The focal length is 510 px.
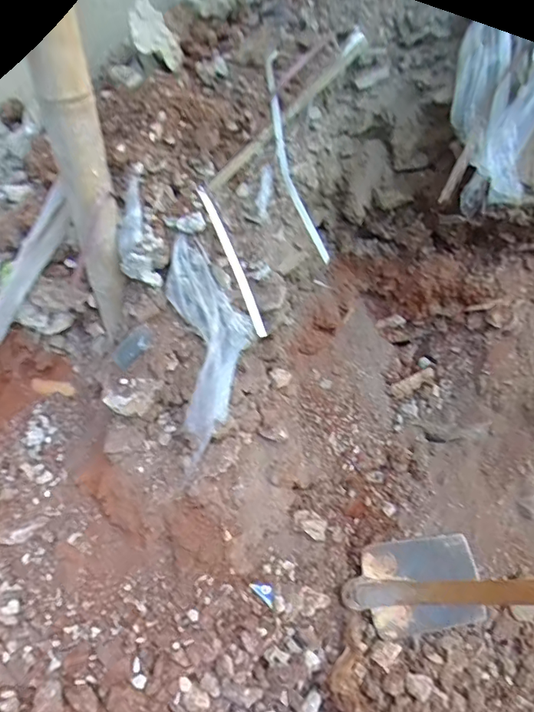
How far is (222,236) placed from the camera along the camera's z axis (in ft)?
2.45

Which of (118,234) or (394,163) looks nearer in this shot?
(118,234)

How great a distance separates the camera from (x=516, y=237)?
91.4 centimetres

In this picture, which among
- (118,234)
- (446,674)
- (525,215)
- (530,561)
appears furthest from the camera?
(530,561)

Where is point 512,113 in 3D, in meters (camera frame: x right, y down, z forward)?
(0.377, -0.373, 0.782)

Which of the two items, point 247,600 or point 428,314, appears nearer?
point 247,600

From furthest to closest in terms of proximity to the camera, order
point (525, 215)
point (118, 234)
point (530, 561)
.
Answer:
point (530, 561)
point (525, 215)
point (118, 234)

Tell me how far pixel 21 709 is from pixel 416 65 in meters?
1.30

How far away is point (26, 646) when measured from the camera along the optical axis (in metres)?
0.90

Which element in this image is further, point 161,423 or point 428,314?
point 428,314

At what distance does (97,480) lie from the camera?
880mm

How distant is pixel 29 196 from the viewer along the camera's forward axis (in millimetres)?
895

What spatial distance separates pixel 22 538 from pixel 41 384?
0.28 meters

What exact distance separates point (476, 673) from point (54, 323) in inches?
39.74

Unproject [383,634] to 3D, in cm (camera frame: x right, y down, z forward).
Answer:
(22.1, 52.8, 96.5)

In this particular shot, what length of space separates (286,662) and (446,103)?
98.4 cm

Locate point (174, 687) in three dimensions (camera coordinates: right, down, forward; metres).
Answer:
(-0.159, 0.569, 0.874)

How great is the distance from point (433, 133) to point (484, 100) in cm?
8.8

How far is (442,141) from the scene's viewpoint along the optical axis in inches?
32.79

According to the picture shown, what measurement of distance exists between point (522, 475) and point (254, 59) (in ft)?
3.13

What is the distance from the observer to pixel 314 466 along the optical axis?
102.2 centimetres

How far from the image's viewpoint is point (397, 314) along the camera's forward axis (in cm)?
108.7

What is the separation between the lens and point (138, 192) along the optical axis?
0.73m
